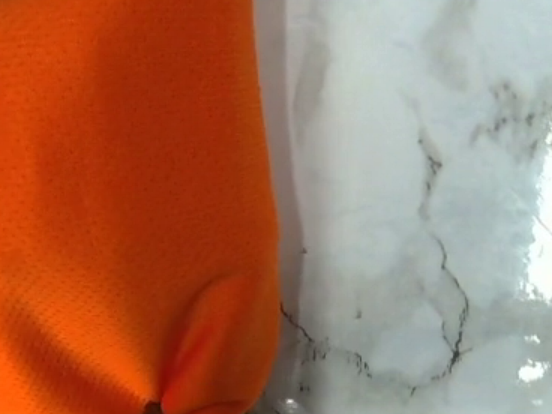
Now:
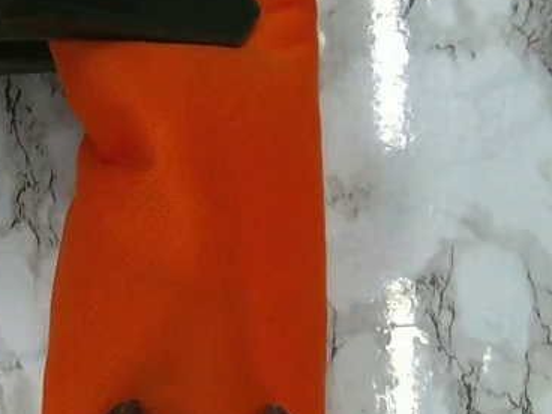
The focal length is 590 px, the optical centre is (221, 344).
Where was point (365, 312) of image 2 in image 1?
[516, 308]
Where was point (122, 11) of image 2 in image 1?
moved
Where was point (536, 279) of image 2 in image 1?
out of view
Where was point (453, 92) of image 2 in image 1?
out of view
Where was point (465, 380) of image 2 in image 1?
out of view
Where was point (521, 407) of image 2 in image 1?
out of view
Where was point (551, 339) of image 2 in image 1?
out of view
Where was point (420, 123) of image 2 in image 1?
out of view
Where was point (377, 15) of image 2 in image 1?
out of view
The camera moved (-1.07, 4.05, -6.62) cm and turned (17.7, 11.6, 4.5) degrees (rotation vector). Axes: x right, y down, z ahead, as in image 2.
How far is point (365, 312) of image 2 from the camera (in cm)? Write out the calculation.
Same point in image 1: (516, 308)
Lens distortion: small
Corrected for the turn = (516, 308) rotated by (-17.7, -11.6, -4.5) degrees = (387, 472)
Parallax in y = 472 − 312 = 160 px
Pixels from centre = 472 − 344 = 128 px
Depth = (focal length × move down − pixels from centre × move ahead) / parallax = (590 × 4.05 − 128 × (-6.62)) / 160 = (2389.5 − (-847.36)) / 160 = 3236.86 / 160 = 20.2 cm
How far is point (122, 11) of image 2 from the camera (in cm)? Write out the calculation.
Same point in image 1: it moved, so can't triangulate
Depth ≈ 13.7 cm
